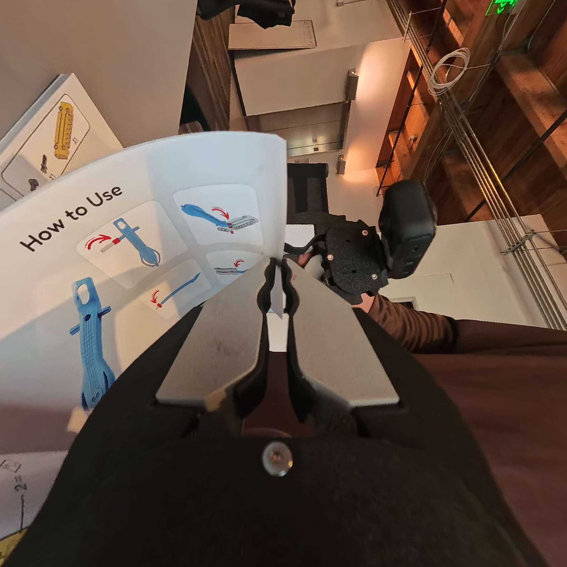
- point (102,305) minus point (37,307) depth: 2.8 cm
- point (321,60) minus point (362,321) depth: 423.0 cm
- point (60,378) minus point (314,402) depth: 4.7 cm
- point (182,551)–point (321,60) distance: 579.8 cm
